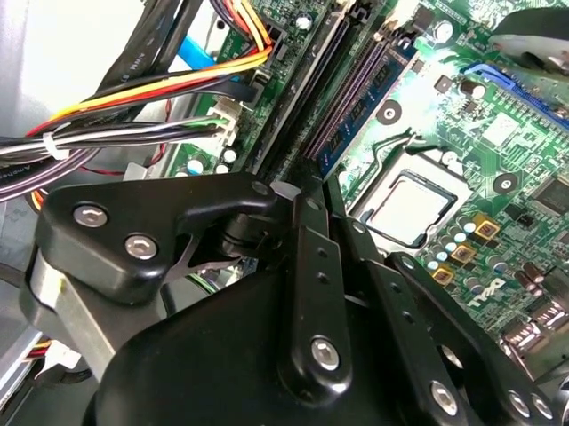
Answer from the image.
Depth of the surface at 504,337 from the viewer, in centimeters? I'd say 23.5 cm.
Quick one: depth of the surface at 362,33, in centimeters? 14.4 cm or so.
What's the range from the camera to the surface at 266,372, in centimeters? Estimated at 6.5 cm.
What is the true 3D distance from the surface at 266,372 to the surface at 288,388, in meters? That's roughly 0.005 m.
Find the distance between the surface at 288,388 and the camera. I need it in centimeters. The depth is 6.3 cm.
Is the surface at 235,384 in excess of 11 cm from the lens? no
